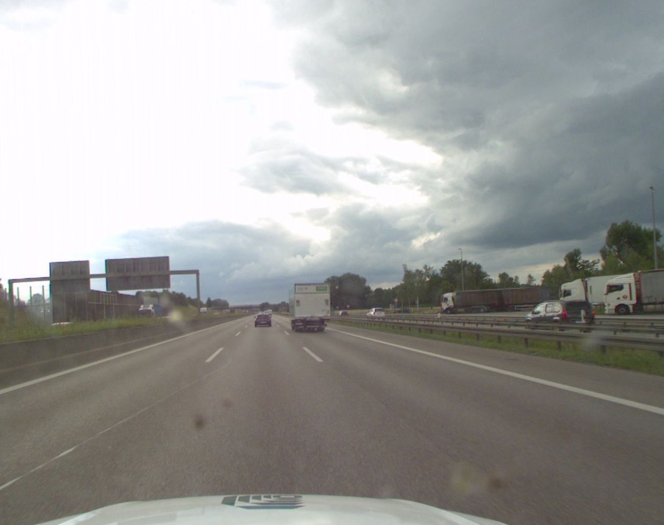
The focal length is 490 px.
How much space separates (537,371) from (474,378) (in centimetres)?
204

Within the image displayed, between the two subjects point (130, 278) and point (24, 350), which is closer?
point (24, 350)

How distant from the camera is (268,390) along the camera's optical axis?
9.18 metres

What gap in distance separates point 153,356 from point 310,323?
60.2 feet

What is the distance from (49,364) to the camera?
12.6m

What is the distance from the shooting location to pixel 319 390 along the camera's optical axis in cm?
928

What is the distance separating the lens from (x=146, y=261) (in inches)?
2506

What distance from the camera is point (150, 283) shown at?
63.4 metres

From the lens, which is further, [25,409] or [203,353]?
[203,353]

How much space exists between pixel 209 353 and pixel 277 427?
40.1 feet

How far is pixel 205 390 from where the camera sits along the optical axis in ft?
30.1

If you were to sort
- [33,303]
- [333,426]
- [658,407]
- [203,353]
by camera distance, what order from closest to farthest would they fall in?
1. [333,426]
2. [658,407]
3. [203,353]
4. [33,303]

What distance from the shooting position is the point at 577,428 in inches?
253

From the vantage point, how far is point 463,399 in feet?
27.8

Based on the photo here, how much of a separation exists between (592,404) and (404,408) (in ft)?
9.51

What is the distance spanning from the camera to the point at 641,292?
52.6m

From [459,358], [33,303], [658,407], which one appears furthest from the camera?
[33,303]

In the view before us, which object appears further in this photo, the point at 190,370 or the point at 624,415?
the point at 190,370

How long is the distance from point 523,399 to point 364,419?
2984 millimetres

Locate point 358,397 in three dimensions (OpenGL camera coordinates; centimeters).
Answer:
(40, -233, -859)

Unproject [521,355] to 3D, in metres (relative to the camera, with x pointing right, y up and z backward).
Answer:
(5.59, -2.86, -15.95)

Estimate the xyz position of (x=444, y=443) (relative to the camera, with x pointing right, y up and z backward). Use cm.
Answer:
(121, -201, -564)

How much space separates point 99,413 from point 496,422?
5.65 meters
